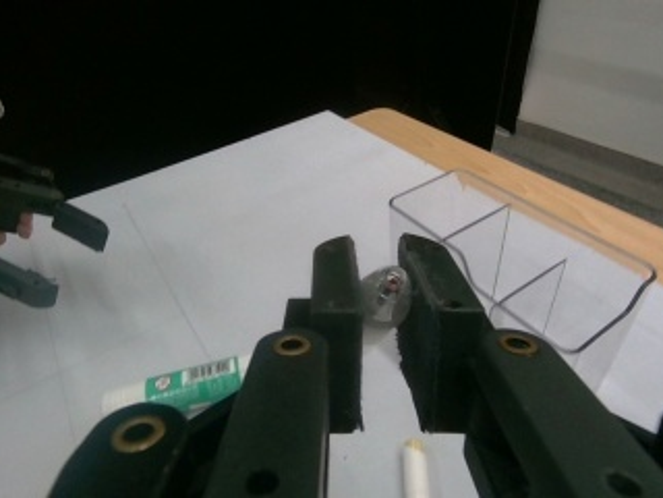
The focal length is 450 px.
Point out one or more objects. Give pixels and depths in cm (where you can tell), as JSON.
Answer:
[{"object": "box", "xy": [521, 270]}, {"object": "tube", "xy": [179, 382], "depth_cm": 27.2}, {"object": "stick", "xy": [413, 467], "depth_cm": 23.3}]

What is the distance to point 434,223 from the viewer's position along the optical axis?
29.1cm

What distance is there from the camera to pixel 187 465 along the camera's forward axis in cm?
5.7

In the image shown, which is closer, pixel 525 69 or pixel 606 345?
pixel 606 345

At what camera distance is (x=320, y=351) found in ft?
0.229

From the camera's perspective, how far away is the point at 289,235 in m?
0.418

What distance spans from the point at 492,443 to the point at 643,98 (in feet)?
5.645

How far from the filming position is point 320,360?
0.068 metres

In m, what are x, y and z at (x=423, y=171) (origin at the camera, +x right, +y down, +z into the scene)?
(0.100, -0.084, 0.486)

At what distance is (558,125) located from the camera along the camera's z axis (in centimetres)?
169.0

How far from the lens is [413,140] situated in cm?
58.6

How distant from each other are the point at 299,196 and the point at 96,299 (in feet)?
0.690

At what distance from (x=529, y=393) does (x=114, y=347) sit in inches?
13.14

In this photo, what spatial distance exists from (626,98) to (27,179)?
66.43 inches

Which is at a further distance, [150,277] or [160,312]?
[150,277]

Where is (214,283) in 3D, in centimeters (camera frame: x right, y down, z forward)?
(-9.7, 2.8, 37.7)

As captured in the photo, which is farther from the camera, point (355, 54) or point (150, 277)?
point (355, 54)

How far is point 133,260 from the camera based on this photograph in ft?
1.348
